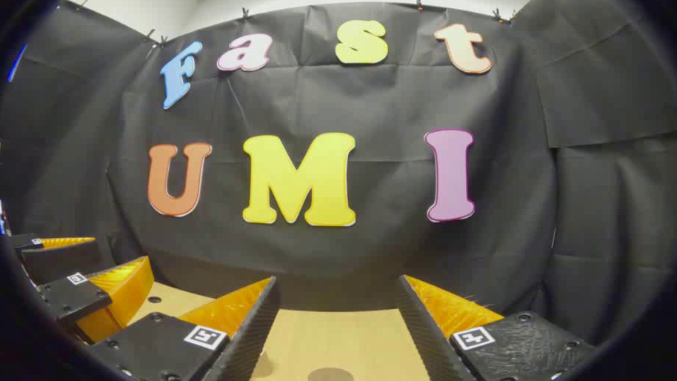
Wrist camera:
Prompt: Tell me the distance from the camera to pixel [483, 199].
A: 64.2 centimeters
B: 131.6 centimeters
Response: A

Prompt: What depth would a depth sensor at the camera report for pixel [194, 93]?
A: 72.1 centimeters
B: 41.9 centimeters
C: 24.3 centimeters
Response: A

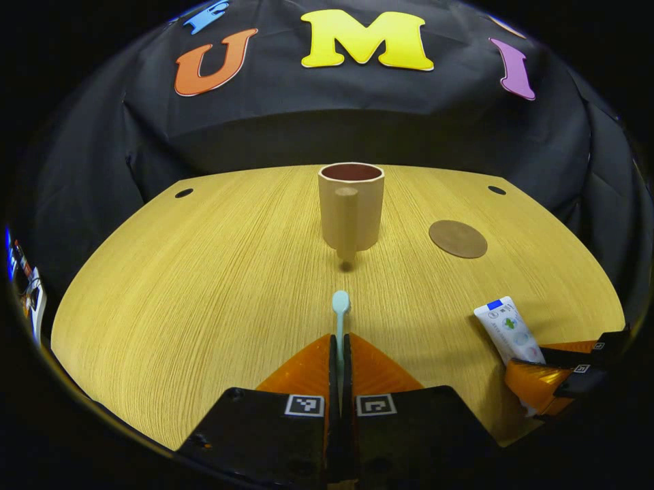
Prompt: Tell me the distance from the camera to the tube located at [509, 330].
A: 25.1 centimeters
B: 13.1 centimeters
Response: B

Prompt: What depth would a depth sensor at the camera report for the cup located at [351, 205]?
A: 18.3 centimeters
B: 37.7 centimeters
Response: A

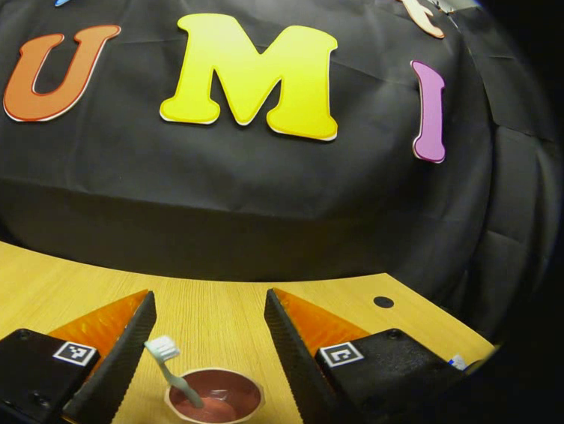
Prompt: Tell me the distance from the camera to pixel [43, 134].
A: 13.9 centimeters
B: 25.3 centimeters
Response: B

Prompt: What depth would a depth sensor at the camera report for pixel [285, 344]?
A: 6.5 centimeters
B: 10.3 centimeters
Response: B

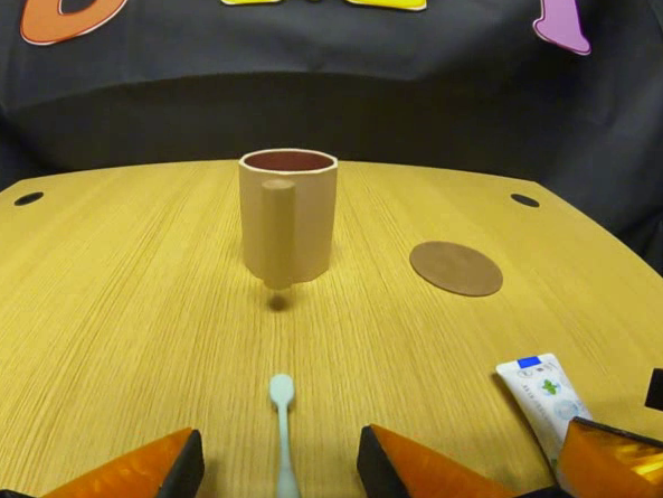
Prompt: Tell me the distance from the camera to pixel [208, 347].
A: 20.7 centimeters
B: 9.7 centimeters
C: 14.1 centimeters
Response: A

Prompt: What depth would a depth sensor at the camera report for pixel [416, 238]?
A: 109.6 centimeters
B: 36.2 centimeters
C: 190.6 centimeters
D: 63.0 centimeters
Response: B

